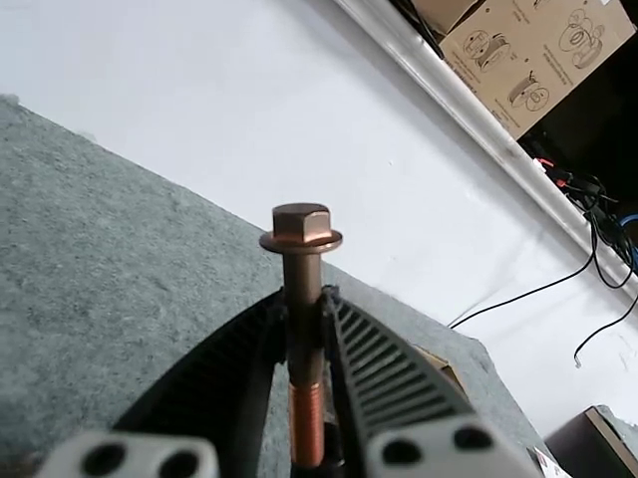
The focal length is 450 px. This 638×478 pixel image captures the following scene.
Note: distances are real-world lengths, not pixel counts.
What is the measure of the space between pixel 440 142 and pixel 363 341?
0.480 m

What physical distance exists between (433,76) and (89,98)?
327mm

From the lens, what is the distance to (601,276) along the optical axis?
2.422 feet

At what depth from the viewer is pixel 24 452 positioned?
19.1 cm

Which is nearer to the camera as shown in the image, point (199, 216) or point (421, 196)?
point (199, 216)

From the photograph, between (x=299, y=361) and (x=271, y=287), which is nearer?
(x=299, y=361)

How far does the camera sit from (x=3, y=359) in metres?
0.216

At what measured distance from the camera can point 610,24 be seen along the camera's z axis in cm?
43.7

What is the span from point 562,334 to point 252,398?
0.883 m

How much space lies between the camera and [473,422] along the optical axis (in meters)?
0.078

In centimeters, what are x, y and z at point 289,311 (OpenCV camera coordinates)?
(-0.7, 1.9, 11.7)

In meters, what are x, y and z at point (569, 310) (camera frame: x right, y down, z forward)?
(0.442, 0.125, 0.794)

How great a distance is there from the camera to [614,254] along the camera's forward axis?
0.699 meters

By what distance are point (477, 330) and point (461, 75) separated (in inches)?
18.50

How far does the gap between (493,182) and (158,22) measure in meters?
0.445

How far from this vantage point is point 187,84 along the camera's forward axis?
419 millimetres

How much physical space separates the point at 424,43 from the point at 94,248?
0.334 m

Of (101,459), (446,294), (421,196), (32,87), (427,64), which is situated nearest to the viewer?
(101,459)

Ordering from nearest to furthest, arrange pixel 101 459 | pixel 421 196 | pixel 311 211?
pixel 101 459
pixel 311 211
pixel 421 196

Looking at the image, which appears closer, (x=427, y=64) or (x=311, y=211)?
(x=311, y=211)

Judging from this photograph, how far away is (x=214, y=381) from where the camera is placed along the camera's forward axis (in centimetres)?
9.6

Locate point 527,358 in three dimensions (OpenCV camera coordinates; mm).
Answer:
(395, 224, 850)

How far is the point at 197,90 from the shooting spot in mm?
425
